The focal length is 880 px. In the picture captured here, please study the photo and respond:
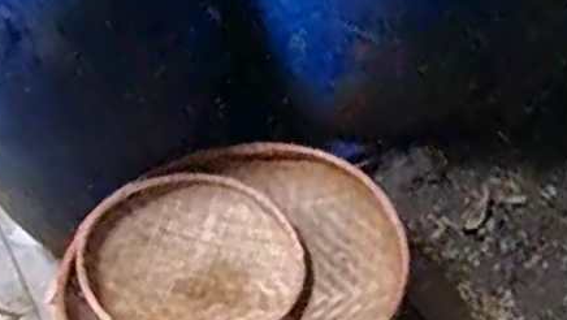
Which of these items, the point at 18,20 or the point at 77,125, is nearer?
the point at 18,20

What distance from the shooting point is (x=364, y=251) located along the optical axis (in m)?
1.478

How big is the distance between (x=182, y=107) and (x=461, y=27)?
0.591m

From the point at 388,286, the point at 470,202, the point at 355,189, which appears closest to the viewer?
the point at 388,286

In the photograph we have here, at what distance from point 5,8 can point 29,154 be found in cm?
34.2

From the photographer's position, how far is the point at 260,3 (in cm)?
166.4

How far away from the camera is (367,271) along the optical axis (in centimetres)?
144.7

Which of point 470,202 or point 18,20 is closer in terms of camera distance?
point 18,20

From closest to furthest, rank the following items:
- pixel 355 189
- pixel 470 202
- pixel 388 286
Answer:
pixel 388 286
pixel 355 189
pixel 470 202

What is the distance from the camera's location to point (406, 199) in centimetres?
174.1

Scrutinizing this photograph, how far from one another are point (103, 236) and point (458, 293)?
650 mm

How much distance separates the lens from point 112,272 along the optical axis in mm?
1452

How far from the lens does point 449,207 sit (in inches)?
68.57

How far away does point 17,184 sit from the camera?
1674 mm

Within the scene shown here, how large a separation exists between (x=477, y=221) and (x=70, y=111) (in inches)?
31.69

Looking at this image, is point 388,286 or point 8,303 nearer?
point 388,286

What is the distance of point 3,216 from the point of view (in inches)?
77.05

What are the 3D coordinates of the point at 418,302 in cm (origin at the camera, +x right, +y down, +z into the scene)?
(25.1, 26.6, 163.4)

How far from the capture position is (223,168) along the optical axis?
5.446ft

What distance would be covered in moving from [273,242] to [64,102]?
0.464 metres

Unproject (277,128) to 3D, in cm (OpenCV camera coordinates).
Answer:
(-1.2, -6.5, 180.4)

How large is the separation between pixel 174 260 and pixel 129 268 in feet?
0.284

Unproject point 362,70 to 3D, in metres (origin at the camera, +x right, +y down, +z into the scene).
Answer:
(0.159, -0.180, 1.783)
